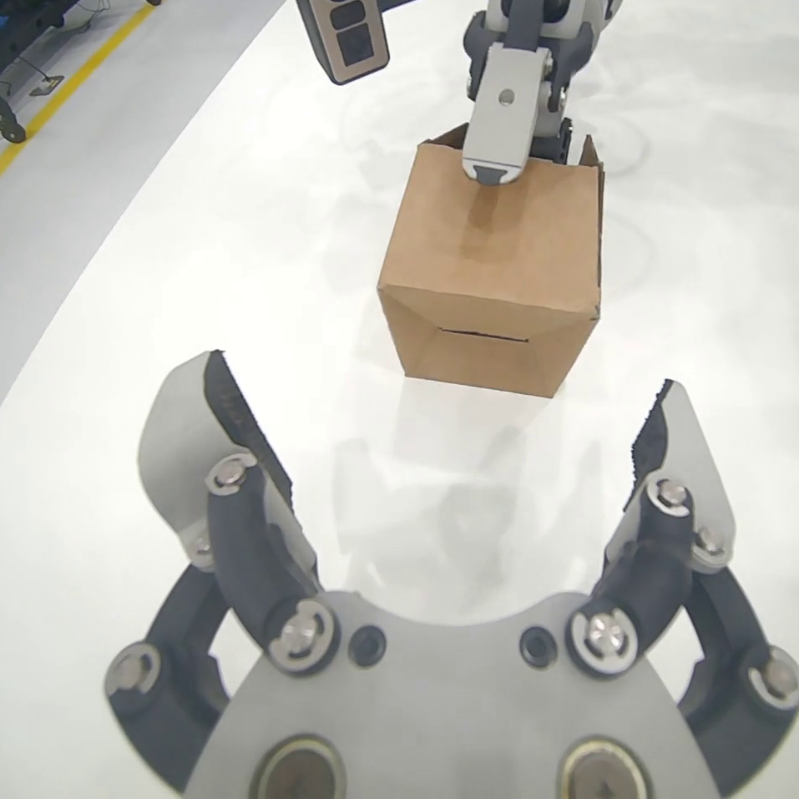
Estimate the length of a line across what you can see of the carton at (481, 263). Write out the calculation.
True size: about 8.2 cm
Opposite edges: (385, 257), (600, 271)
Size in the image = sqrt((600 - 385)^2 + (271 - 257)^2) = 215 px
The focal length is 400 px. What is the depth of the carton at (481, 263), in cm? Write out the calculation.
Distance from the camera = focal length * true size / size in the image = 400 * 8.2 / 215 = 15.3 cm
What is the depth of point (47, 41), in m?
1.643
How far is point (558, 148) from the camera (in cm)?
18.9
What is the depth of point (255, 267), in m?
0.247
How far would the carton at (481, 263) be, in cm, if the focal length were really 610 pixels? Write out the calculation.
Distance from the camera = focal length * true size / size in the image = 610 * 8.2 / 215 = 23.3 cm
